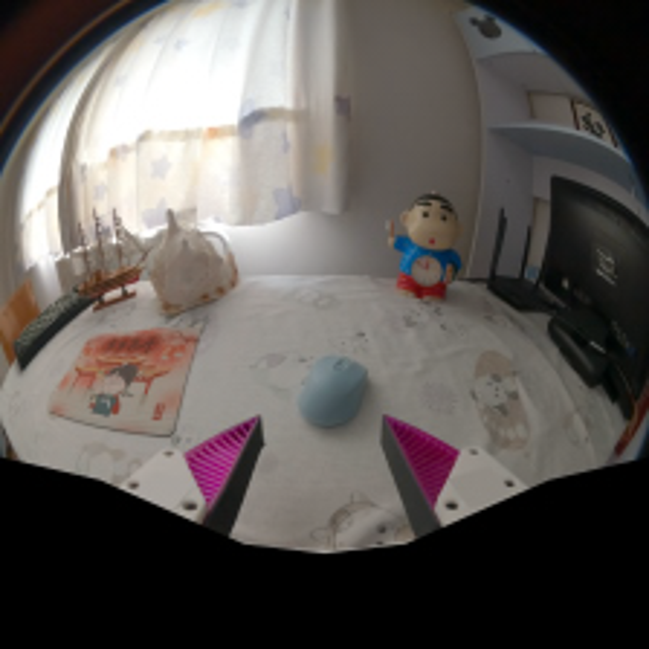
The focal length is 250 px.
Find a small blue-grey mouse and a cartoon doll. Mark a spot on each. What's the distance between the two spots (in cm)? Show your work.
Small blue-grey mouse: pixel (334, 389), depth ≈ 24.8 cm
Cartoon doll: pixel (430, 262), depth ≈ 45.8 cm
Gap across the image ≈ 27.1 cm
Depth gap = 45.8 − 24.8 = 21.0 cm
Total distance = √(gap across the image² + depth gap²) = √(27.1² + 21.0²) = 34.3 cm
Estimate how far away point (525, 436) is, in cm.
21.1
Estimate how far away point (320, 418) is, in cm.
24.1
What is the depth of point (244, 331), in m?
0.38
